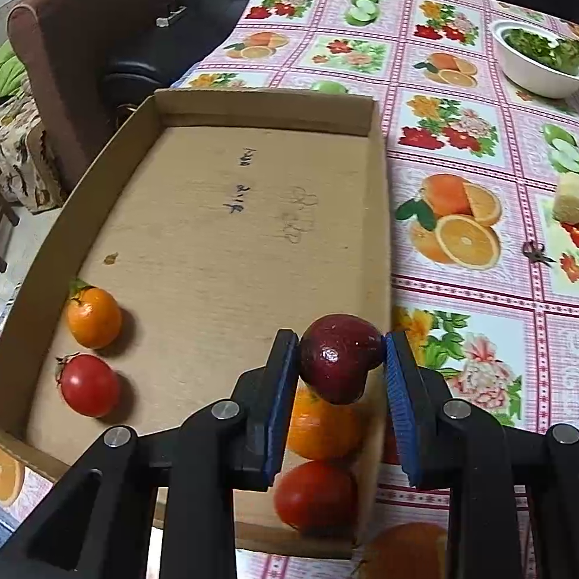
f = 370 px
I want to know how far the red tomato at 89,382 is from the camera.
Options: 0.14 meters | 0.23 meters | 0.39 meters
0.14 meters
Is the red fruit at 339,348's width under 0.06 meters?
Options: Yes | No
Yes
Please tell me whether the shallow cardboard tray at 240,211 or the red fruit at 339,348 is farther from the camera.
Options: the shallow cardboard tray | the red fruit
the shallow cardboard tray
